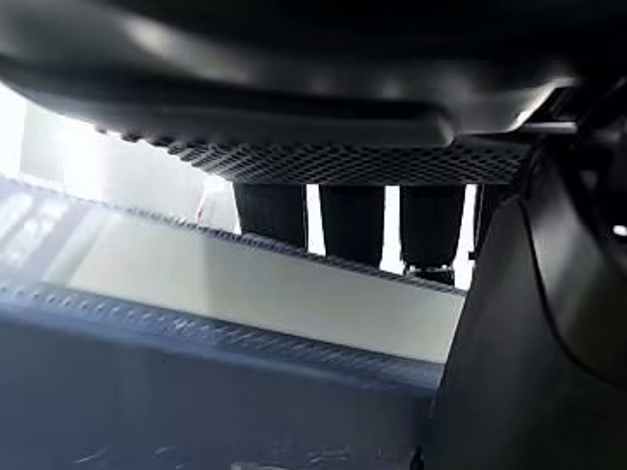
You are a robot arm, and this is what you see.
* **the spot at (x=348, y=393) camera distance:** 9 centimeters.
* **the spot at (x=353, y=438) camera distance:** 10 centimeters.
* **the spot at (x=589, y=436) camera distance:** 6 centimeters.
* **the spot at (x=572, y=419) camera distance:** 6 centimeters.
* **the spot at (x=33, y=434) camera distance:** 10 centimeters.
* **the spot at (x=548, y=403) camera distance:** 6 centimeters.
